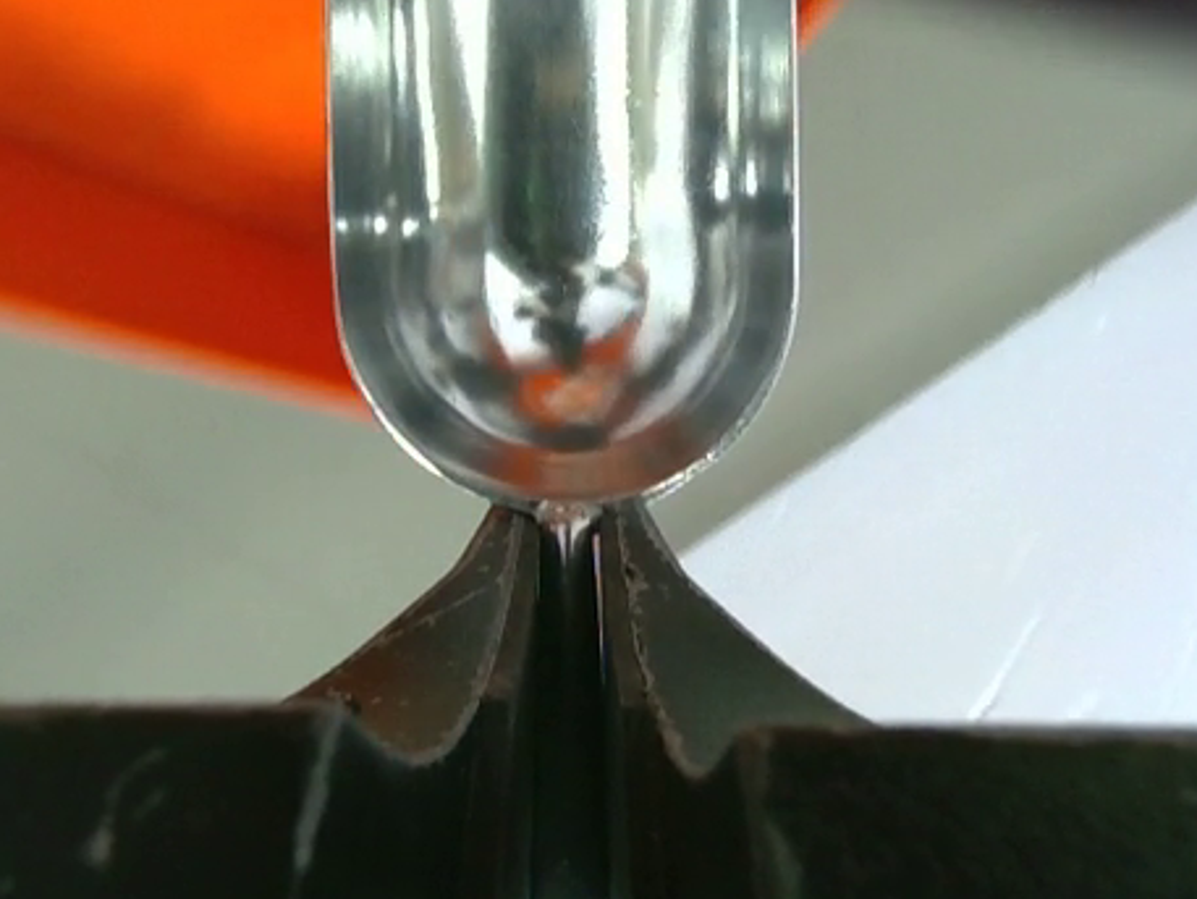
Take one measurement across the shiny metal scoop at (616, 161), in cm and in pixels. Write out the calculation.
Real span ≈ 5.8 cm
Endpoints: (333, 161), (794, 161)
Apparent span = 794 − 333 = 461 px
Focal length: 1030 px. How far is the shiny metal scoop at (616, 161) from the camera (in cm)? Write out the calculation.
Distance from the camera = focal length × real span / apparent span = 1030 × 5.8 / 461 = 13.0 cm
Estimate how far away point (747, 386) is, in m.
0.125
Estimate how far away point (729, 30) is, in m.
0.130
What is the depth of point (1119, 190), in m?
0.432
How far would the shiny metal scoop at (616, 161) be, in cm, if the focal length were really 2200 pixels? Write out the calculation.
Distance from the camera = focal length × real span / apparent span = 2200 × 5.8 / 461 = 27.7 cm
